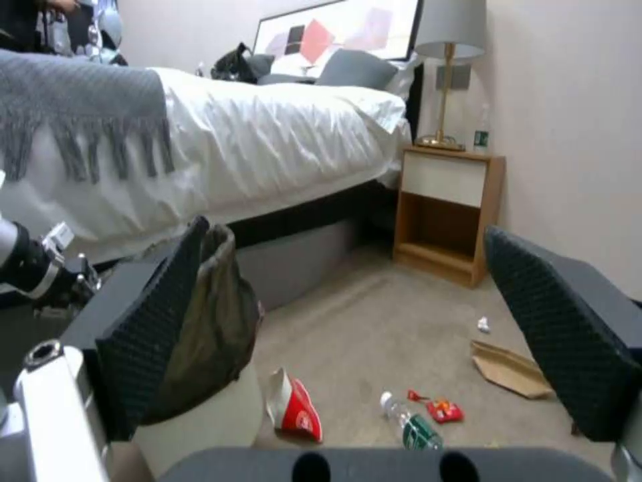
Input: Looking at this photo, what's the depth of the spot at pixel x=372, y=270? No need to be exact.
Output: It's roughly 57 inches from the lens.
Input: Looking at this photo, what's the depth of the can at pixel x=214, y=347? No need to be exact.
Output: It's roughly 18 inches from the lens.
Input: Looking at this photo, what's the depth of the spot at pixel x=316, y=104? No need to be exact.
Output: It's roughly 43 inches from the lens.
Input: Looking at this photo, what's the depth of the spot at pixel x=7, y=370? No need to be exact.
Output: It's roughly 25 inches from the lens.
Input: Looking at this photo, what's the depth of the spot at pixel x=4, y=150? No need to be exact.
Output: It's roughly 21 inches from the lens.
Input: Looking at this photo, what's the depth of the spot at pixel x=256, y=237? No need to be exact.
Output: It's roughly 40 inches from the lens.
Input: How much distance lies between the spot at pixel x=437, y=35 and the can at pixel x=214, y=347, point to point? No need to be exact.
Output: Around 54 inches, point to point.
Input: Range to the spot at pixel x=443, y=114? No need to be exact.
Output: It's roughly 58 inches from the lens.
